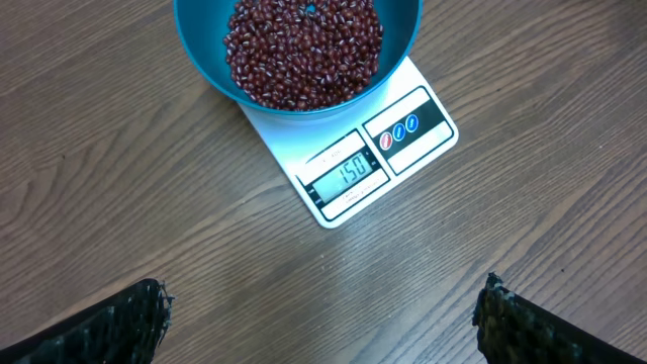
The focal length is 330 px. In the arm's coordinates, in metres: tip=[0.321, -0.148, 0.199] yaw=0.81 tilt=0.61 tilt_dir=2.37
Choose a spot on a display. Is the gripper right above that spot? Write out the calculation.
Display: pixel (354, 170)
Spot straight below the gripper: (321, 254)
Gap right in the image: about 0.029 m
Gap up in the image: about 0.074 m
Image right, in the arm's axes = (cos(yaw), sin(yaw)) = (cos(0.81), sin(0.81)) = (0.689, 0.724)
Image up, in the arm's axes = (-sin(yaw), cos(yaw)) = (-0.724, 0.689)
Move = gap right * image right + gap up * image up = 0.029 * (0.689, 0.724) + 0.074 * (-0.724, 0.689) = (-0.034, 0.072) m
Goal = tip + move = (0.321, -0.148) + (-0.034, 0.072) = (0.287, -0.076) m
Length of the move = sqrt((-0.034)^2 + 0.072^2) = 0.080 m
Lined up (within 0.02 m)? 0.080 >= 0.02, so no
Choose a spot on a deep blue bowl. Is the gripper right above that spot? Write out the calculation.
Deep blue bowl: pixel (203, 15)
Spot straight below the gripper: (321, 254)
Gap right in the image: about -0.090 m
Gap up in the image: about 0.180 m
Image right, in the arm's axes = (cos(yaw), sin(yaw)) = (cos(0.81), sin(0.81)) = (0.689, 0.724)
Image up, in the arm's axes = (-sin(yaw), cos(yaw)) = (-0.724, 0.689)
Move = gap right * image right + gap up * image up = -0.090 * (0.689, 0.724) + 0.180 * (-0.724, 0.689) = (-0.192, 0.059) m
Goal = tip + move = (0.321, -0.148) + (-0.192, 0.059) = (0.129, -0.089) m
Length of the move = sqrt((-0.192)^2 + 0.059^2) = 0.201 m
Lined up (within 0.02 m)? 0.201 >= 0.02, so no
